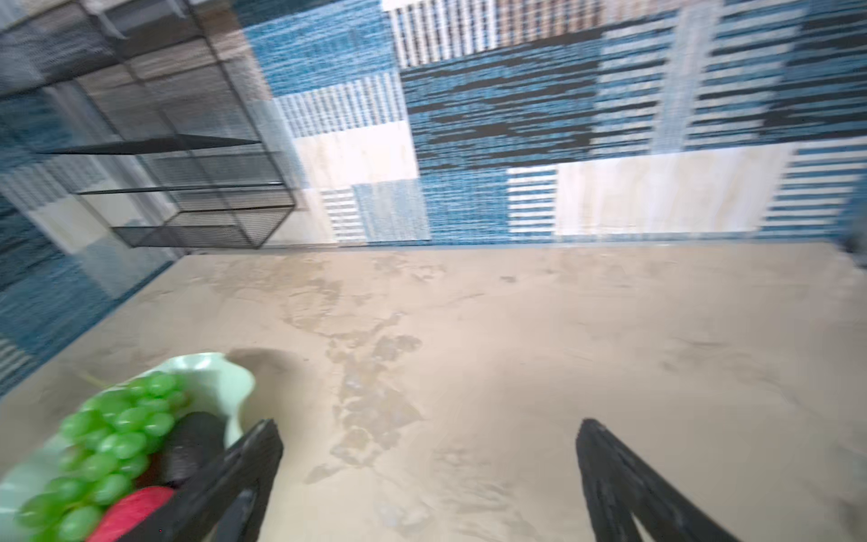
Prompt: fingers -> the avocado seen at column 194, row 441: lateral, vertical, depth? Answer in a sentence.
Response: To land the fingertips on the avocado seen at column 194, row 441, translate the gripper 21.9 cm left, 18.0 cm down and 12.9 cm forward.

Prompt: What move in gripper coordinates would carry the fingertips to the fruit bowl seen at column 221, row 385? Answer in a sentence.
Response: Using the gripper's own axes, the move from the fingertips to the fruit bowl seen at column 221, row 385 is 22.2 cm left, 16.8 cm down and 18.3 cm forward.

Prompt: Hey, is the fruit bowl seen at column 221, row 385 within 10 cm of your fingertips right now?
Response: no

